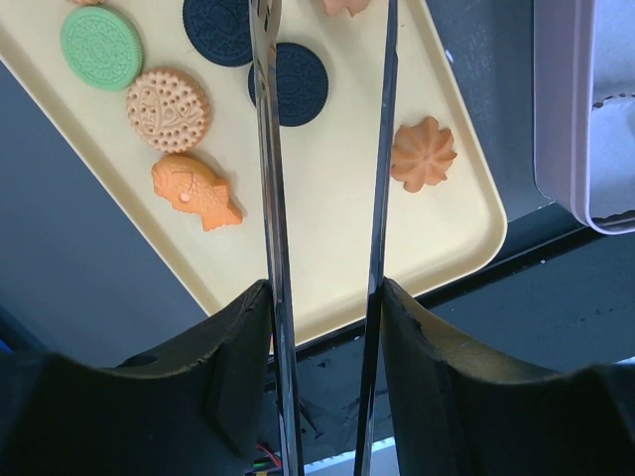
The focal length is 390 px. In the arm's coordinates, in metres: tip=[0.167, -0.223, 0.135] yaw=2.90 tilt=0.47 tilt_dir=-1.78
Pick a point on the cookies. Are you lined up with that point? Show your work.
Cookies: pixel (167, 109)
Where the gripper would land: (329, 197)
Gap right in the picture ≈ -0.096 m
Gap up in the picture ≈ 0.059 m
Picture right, in the arm's axes = (cos(yaw), sin(yaw)) = (cos(2.90), sin(2.90)) = (-0.971, 0.239)
Picture up, in the arm's axes = (-sin(yaw), cos(yaw)) = (-0.239, -0.971)
Move = gap right × picture right + gap up × picture up = -0.096 × (-0.971, 0.239) + 0.059 × (-0.239, -0.971) = (0.079, -0.080) m
Target = tip + move = (0.167, -0.223) + (0.079, -0.080) = (0.246, -0.303) m
Distance to move = √(0.079² + (-0.080)²) = 0.112 m
Lined up (within 0.02 m)? 0.112 ≥ 0.02, so no
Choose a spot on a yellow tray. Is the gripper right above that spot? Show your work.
Yellow tray: pixel (437, 248)
Where the gripper would land: (329, 197)
Gap right in the picture ≈ 0.076 m
Gap up in the picture ≈ -0.038 m
Picture right, in the arm's axes = (cos(yaw), sin(yaw)) = (cos(2.90), sin(2.90)) = (-0.971, 0.239)
Picture up, in the arm's axes = (-sin(yaw), cos(yaw)) = (-0.239, -0.971)
Move = gap right × picture right + gap up × picture up = 0.076 × (-0.971, 0.239) + (-0.038) × (-0.239, -0.971) = (-0.065, 0.055) m
Target = tip + move = (0.167, -0.223) + (-0.065, 0.055) = (0.102, -0.168) m
Distance to move = √((-0.065)² + 0.055²) = 0.085 m
Lined up (within 0.02 m)? 0.085 ≥ 0.02, so no
